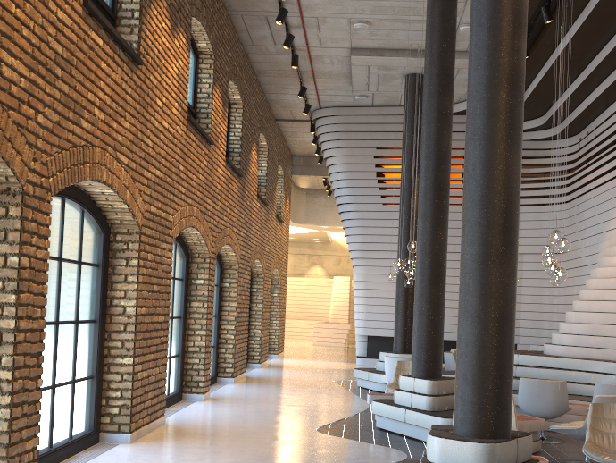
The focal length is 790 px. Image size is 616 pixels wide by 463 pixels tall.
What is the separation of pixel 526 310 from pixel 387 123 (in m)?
5.22

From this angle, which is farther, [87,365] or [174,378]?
[174,378]

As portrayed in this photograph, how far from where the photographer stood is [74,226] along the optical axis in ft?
24.4

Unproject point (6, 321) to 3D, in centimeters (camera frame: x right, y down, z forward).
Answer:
(-205, 61, 536)

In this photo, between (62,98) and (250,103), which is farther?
(250,103)

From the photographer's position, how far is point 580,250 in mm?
15207

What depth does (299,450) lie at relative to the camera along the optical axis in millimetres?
8090

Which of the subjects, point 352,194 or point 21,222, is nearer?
point 21,222

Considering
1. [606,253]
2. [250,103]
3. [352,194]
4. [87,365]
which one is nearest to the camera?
[87,365]

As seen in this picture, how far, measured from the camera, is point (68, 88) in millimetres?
6218

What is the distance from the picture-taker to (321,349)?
1095 inches

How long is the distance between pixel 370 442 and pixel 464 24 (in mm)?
7243

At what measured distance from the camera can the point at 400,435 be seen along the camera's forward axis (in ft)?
30.7

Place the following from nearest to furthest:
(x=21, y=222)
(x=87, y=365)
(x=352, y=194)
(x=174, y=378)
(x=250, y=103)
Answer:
1. (x=21, y=222)
2. (x=87, y=365)
3. (x=174, y=378)
4. (x=250, y=103)
5. (x=352, y=194)

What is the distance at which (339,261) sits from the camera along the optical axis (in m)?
38.9

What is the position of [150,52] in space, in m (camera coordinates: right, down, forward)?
(-1.66, -1.87, 8.48)

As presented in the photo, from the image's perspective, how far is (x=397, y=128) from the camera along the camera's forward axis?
59.3 ft

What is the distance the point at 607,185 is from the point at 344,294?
20106 mm

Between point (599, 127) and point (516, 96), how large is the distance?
10.8 m

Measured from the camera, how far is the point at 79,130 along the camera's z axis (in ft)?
21.3

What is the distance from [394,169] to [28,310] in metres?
13.3

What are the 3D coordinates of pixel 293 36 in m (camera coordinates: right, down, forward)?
(-0.24, -3.23, 13.38)

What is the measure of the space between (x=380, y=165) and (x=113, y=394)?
452 inches
